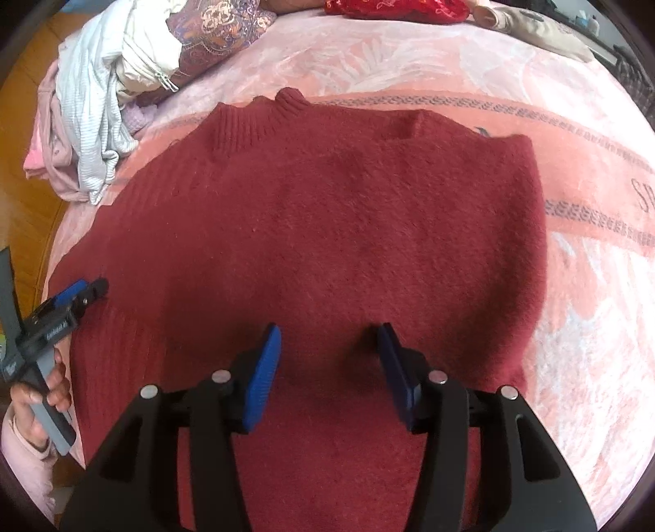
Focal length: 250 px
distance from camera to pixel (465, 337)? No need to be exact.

About 0.11 m

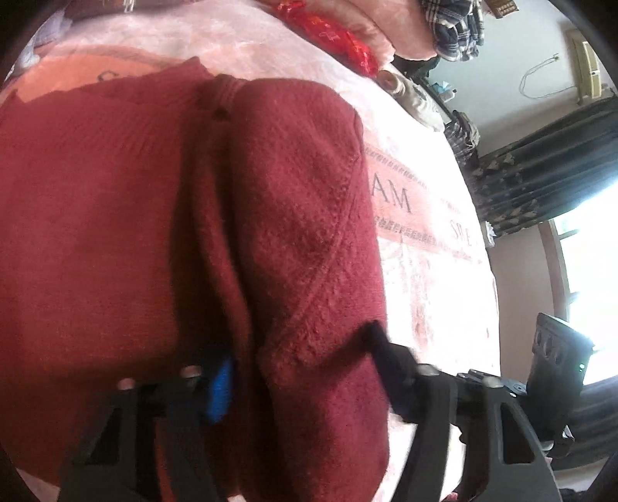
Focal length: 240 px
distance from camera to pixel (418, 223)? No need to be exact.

About 0.31 m

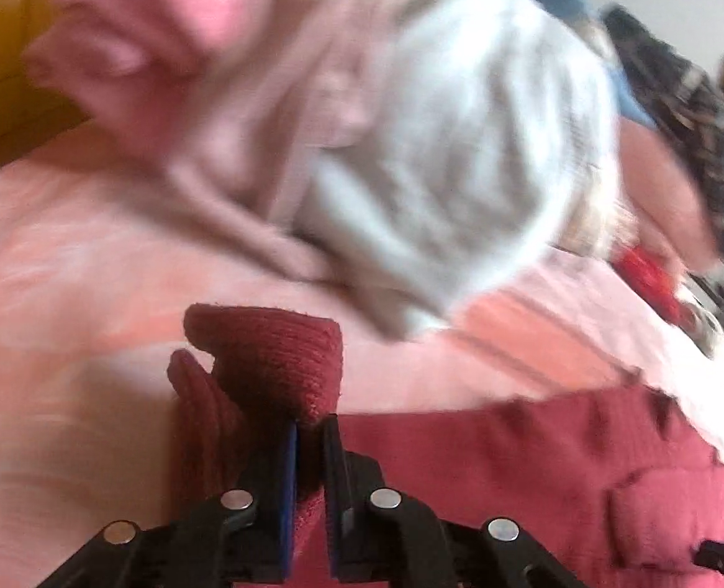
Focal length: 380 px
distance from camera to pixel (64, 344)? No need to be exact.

About 0.18 m

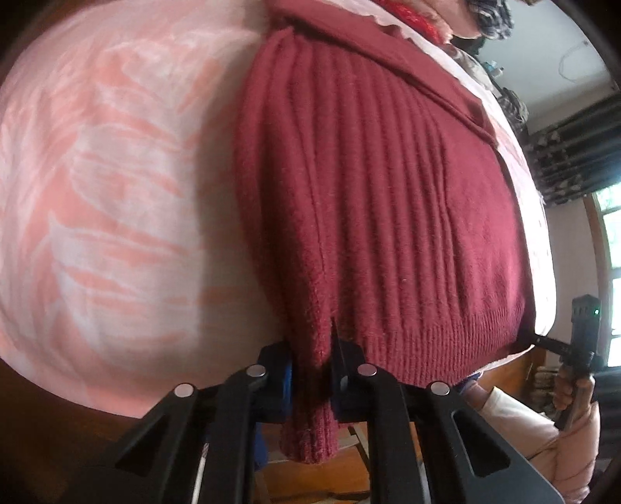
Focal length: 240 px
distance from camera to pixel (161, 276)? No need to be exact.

About 0.11 m

